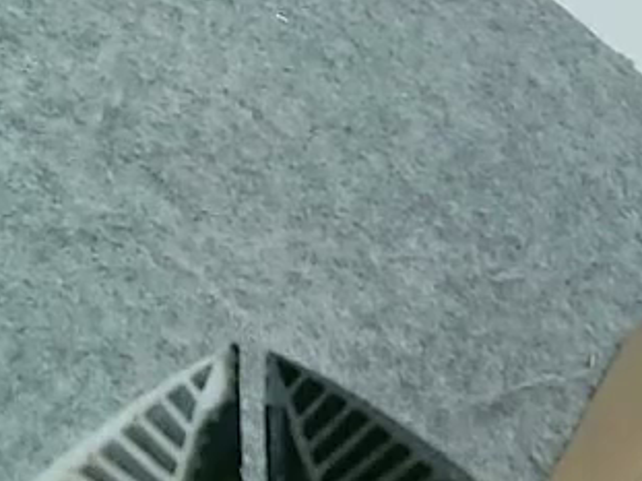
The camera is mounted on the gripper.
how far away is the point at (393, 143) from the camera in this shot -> 32.5 cm
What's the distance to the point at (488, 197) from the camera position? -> 33.4 cm
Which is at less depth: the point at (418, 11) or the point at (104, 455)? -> the point at (104, 455)
